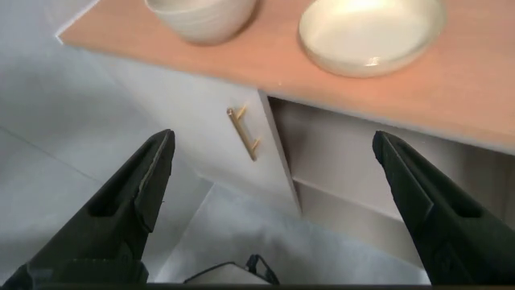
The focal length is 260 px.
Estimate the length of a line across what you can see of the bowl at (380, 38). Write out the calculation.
Actual size ≈ 13.1 cm
Edge pixels: (300, 38), (434, 38)
Size in pixels = 434 - 300 = 134 px
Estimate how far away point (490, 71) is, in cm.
22.6
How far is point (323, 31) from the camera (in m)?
0.315
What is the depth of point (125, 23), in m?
0.466
